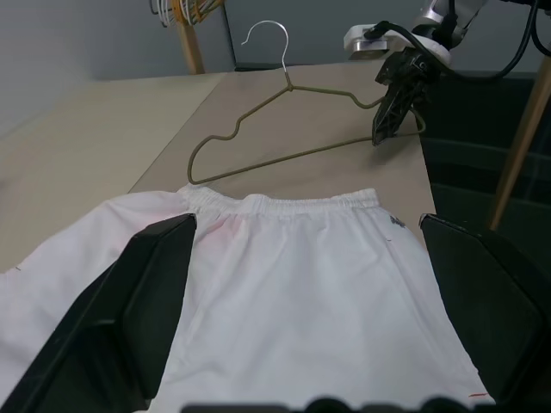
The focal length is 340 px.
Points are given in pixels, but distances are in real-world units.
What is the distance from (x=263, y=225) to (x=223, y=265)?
5.8 centimetres

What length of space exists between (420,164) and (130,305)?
16.28 inches

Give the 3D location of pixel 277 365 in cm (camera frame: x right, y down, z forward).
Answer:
(0.3, 11.5, 24.2)

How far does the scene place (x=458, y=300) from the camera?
0.08 metres

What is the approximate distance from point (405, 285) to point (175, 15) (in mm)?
647

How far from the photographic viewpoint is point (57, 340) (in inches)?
2.27

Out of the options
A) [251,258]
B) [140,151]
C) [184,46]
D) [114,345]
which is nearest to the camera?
[114,345]

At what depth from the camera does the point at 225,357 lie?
0.25m

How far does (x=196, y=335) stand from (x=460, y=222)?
0.23 m

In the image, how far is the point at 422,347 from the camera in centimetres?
23.3

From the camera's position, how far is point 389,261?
28.9 centimetres

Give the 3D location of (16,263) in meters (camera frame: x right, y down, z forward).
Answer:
(-0.287, 0.065, 0.374)

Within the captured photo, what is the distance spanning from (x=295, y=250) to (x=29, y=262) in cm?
28.3

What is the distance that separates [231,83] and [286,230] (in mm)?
496

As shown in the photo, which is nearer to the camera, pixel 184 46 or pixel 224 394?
pixel 224 394

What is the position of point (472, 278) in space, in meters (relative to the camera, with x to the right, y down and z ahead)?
(0.046, 0.017, 0.078)

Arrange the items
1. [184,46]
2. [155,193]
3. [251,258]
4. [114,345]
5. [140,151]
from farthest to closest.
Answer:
[184,46] → [140,151] → [155,193] → [251,258] → [114,345]

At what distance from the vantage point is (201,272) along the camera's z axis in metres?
0.31

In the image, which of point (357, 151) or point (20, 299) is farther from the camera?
point (357, 151)

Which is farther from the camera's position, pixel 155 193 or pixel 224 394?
pixel 155 193

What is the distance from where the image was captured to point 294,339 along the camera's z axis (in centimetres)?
25.6

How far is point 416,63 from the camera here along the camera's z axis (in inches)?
13.82

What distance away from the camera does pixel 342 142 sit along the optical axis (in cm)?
47.4
